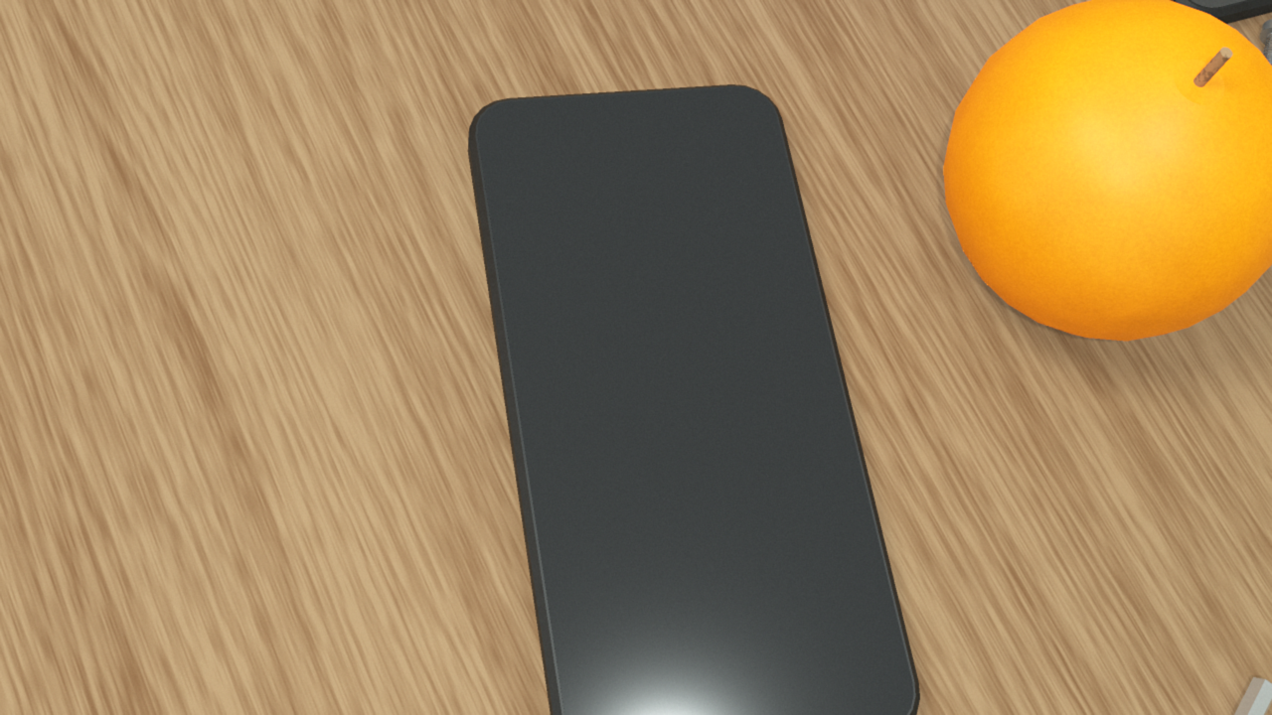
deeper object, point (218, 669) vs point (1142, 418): Point (1142, 418)
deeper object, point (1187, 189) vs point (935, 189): Point (935, 189)
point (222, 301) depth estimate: 30.6 cm
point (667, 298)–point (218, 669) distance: 12.2 cm
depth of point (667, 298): 31.3 cm
